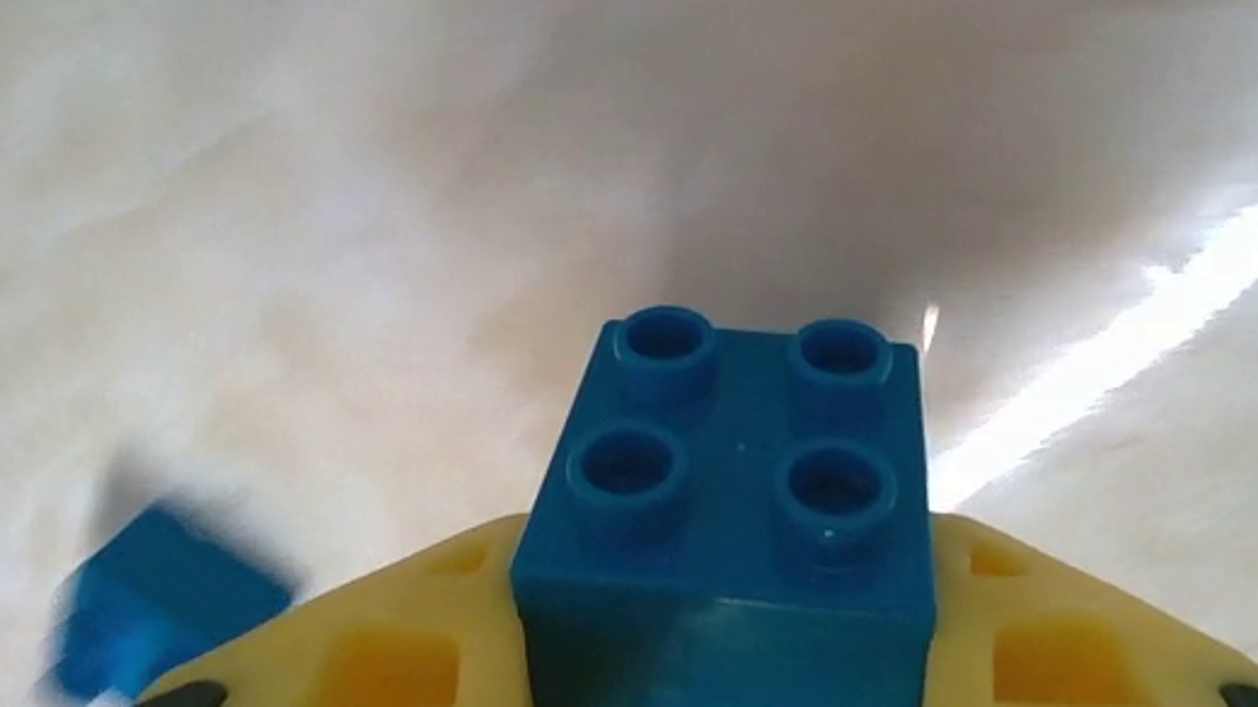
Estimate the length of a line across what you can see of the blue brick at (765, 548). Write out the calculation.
Physical size ≈ 3.1 cm
Opposite edges: (518, 548), (930, 548)
Size in pixels = 930 − 518 = 412 px
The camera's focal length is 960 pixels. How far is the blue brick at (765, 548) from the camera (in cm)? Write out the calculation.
Distance = focal length × physical size ÷ size in pixels = 960 × 3.1 ÷ 412 = 7.2 cm
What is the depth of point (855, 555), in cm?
6.8
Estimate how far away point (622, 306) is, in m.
0.128
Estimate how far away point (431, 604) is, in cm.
7.3
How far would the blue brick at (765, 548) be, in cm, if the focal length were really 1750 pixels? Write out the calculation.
Distance = focal length × physical size ÷ size in pixels = 1750 × 3.1 ÷ 412 = 13.2 cm
